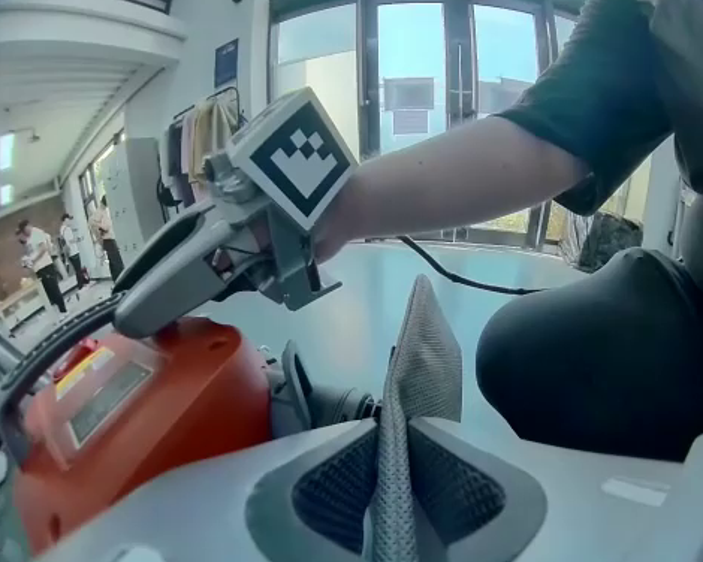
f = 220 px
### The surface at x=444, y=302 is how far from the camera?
approximately 43.1 inches

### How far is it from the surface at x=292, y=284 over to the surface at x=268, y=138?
approximately 4.7 inches

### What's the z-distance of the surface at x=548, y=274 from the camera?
approximately 50.4 inches

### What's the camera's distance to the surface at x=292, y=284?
approximately 8.1 inches

